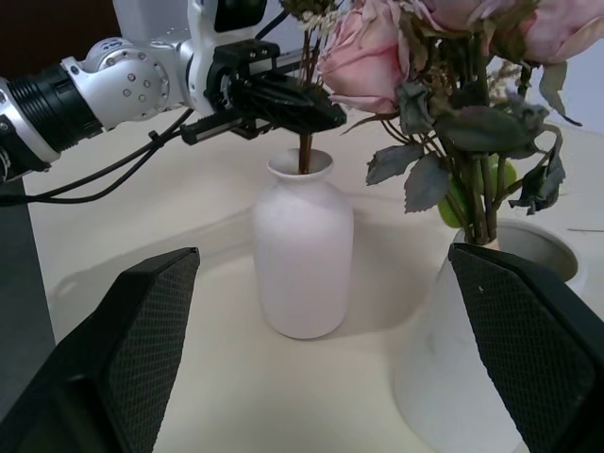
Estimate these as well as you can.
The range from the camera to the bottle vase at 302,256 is 25.2 cm.
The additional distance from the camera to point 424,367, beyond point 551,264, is 3.8 cm.
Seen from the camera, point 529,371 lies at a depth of 6.9 cm.
